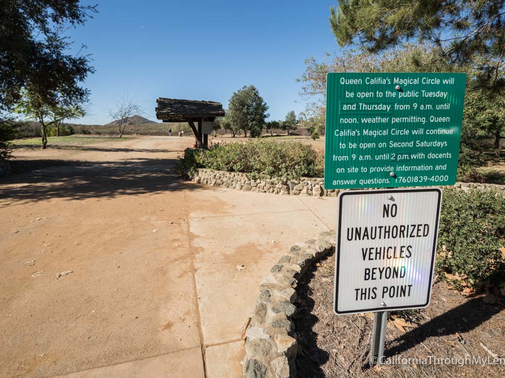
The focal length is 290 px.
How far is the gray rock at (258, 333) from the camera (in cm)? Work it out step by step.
Opposite edges: (246, 337), (270, 335)
Real size ≈ 20.0 cm
Size in the image = √((270 − 246)² + (337 − 335)²) = 24 px
Distance = focal length × real size ÷ size in the image = 290 × 20.0 ÷ 24 = 241.7 cm
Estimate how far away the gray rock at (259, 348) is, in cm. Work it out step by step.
Opposite edges: (245, 346), (274, 346)
Real size ≈ 21.9 cm
Size in the image = 274 − 245 = 29 px
Distance = focal length × real size ÷ size in the image = 290 × 21.9 ÷ 29 = 219.0 cm
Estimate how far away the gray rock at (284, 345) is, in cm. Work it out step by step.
Opposite edges: (275, 342), (297, 342)
Real size ≈ 16.8 cm
Size in the image = 297 − 275 = 22 px
Distance = focal length × real size ÷ size in the image = 290 × 16.8 ÷ 22 = 221.5 cm
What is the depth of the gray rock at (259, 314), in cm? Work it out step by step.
Opposite edges: (260, 303), (254, 325)
Real size ≈ 20.7 cm
Size in the image = √((260 − 254)² + (325 − 303)²) = 23 px
Distance = focal length × real size ÷ size in the image = 290 × 20.7 ÷ 23 = 261.0 cm
